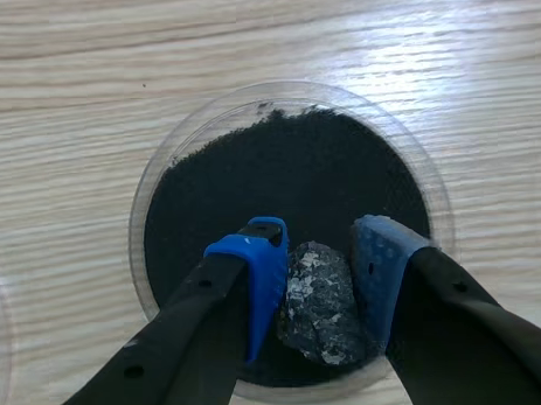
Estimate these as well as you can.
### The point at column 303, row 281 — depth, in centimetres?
14.7 centimetres

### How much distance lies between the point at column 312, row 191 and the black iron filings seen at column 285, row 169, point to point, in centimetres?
1.1 centimetres

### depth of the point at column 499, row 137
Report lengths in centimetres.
14.9 centimetres

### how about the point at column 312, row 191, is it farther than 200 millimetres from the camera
No

